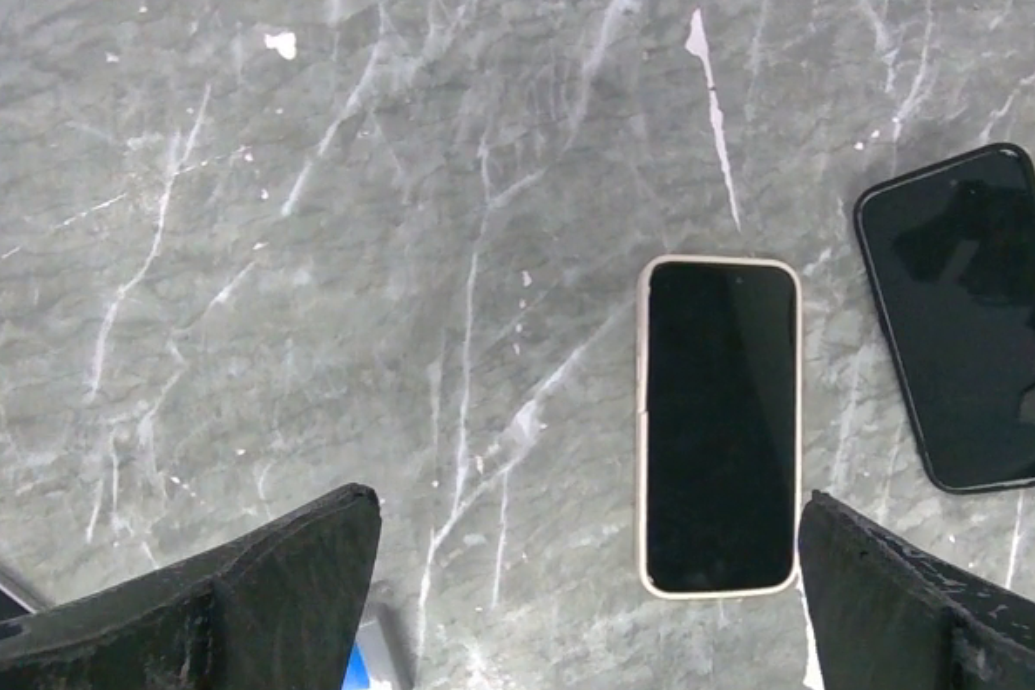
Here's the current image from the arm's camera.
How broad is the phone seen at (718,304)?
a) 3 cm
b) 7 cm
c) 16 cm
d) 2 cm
b
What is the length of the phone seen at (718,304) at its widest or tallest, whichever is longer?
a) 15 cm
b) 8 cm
a
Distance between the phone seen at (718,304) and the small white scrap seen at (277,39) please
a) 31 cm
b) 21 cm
b
